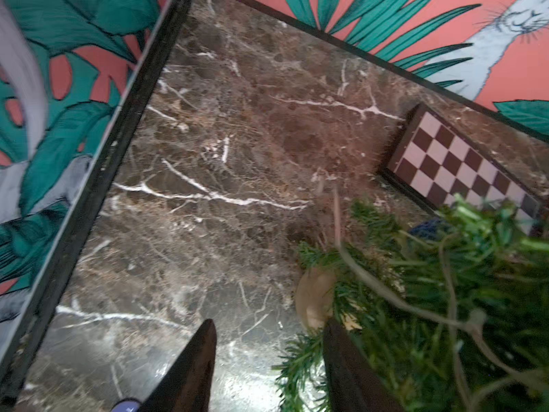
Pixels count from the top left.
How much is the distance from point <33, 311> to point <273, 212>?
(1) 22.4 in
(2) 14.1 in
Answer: 2
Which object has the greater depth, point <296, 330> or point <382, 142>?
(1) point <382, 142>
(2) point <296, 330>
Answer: 1
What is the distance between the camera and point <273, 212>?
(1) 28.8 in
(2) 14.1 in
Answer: 2
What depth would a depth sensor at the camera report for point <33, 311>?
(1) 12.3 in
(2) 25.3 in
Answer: 1
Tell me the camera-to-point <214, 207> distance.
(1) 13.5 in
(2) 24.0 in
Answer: 1
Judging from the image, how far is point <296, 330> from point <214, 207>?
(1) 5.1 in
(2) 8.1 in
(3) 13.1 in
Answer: 2
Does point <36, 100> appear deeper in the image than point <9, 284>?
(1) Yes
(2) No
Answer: 2
